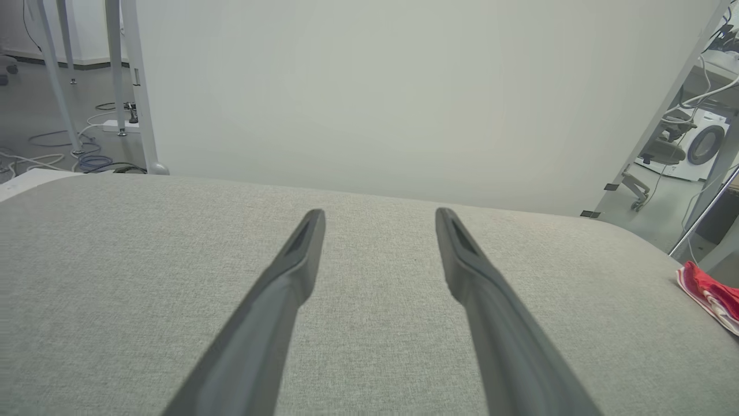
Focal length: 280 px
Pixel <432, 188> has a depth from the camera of 73 cm.
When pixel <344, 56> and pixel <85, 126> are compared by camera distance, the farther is pixel <85, 126>.
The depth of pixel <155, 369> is 19 cm.
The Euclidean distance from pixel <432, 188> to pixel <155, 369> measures 65 cm.
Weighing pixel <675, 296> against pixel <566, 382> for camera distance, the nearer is pixel <566, 382>.
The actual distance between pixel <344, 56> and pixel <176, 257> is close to 48 cm.
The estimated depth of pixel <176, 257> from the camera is 27 cm.
